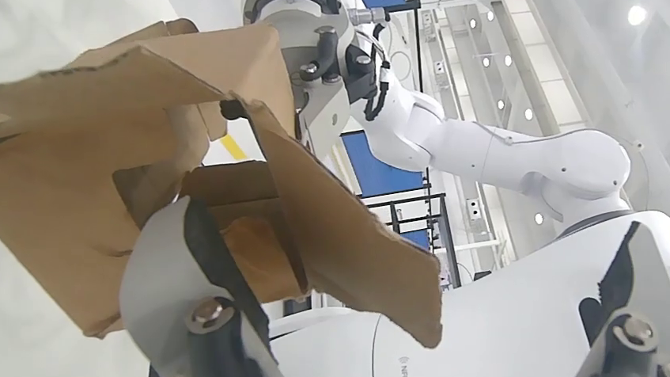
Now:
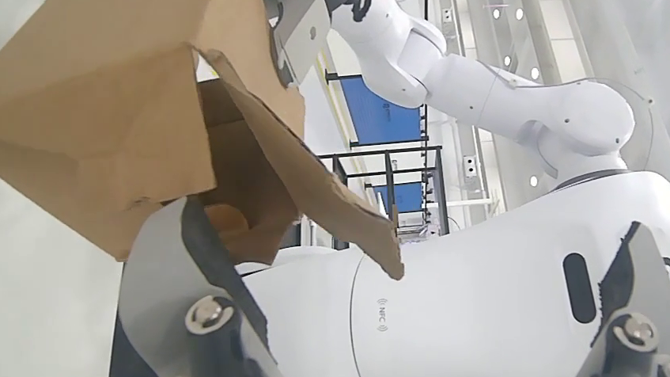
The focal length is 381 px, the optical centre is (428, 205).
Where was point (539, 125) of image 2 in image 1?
[539, 176]
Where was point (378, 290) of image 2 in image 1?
[399, 348]
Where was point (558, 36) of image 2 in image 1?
[547, 77]
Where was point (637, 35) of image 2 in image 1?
[624, 70]
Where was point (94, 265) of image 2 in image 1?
[126, 345]
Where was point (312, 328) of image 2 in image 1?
out of view
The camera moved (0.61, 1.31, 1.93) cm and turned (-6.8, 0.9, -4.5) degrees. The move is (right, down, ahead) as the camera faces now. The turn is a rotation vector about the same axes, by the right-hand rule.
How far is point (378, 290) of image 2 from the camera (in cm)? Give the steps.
Match in image 1: (399, 348)
Lens distortion: small
Corrected for the turn = (399, 348) rotated by (6.8, -0.9, 4.5) degrees = (385, 296)
Shift in x = 385 - 378 = 7 px, too small to triangulate
Depth by eye ~ 46.4 cm
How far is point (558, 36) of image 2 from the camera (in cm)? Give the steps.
Match in image 1: (547, 77)
Lens distortion: small
Corrected for the turn = (547, 77) rotated by (6.8, -0.9, 4.5) degrees = (558, 35)
Shift in y = 35 - 36 = -1 px, too small to triangulate
Depth by eye ~ 530.2 cm
